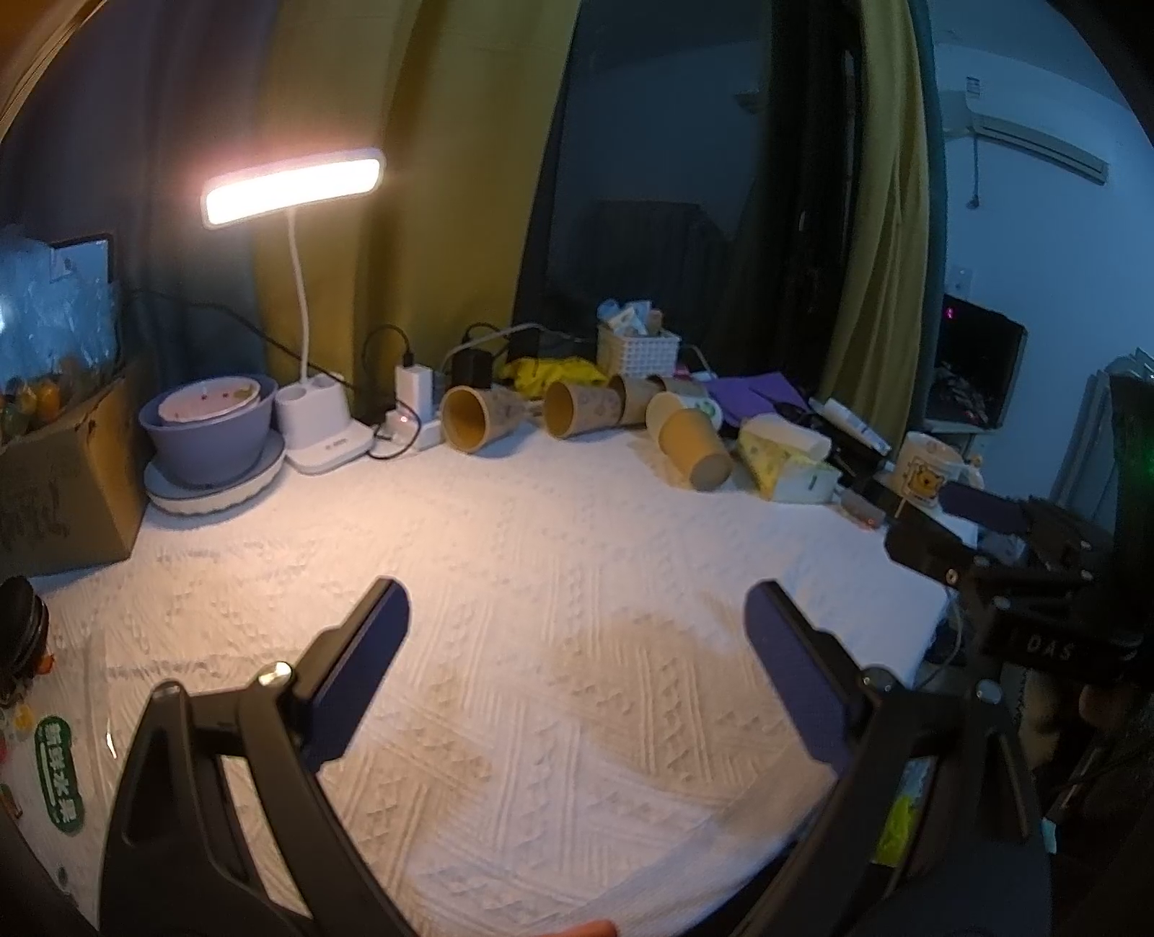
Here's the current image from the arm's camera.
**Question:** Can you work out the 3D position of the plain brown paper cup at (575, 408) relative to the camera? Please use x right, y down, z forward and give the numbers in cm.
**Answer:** 0.4, -6.9, 51.9

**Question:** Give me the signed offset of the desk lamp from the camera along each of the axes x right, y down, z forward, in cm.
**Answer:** -28.5, -3.3, 44.8

